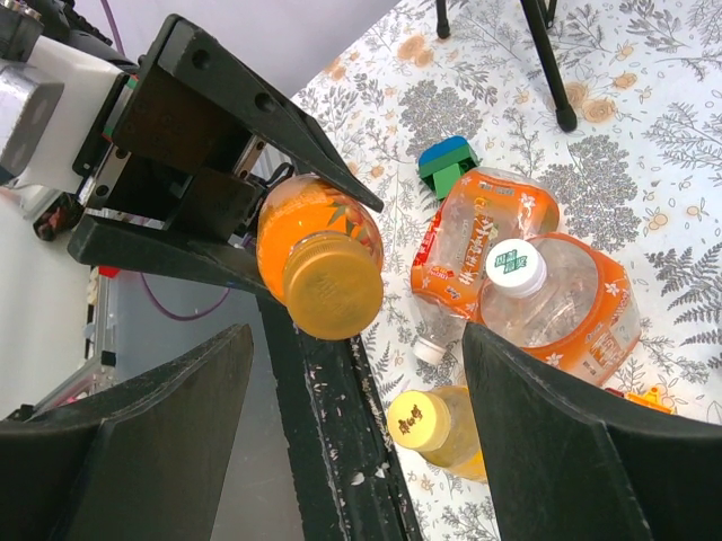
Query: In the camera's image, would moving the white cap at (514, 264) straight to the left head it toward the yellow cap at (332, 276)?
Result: Yes.
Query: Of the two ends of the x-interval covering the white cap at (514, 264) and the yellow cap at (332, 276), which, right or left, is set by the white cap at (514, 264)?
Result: Right.
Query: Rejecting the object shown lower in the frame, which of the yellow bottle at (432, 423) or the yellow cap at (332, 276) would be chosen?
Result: The yellow cap.
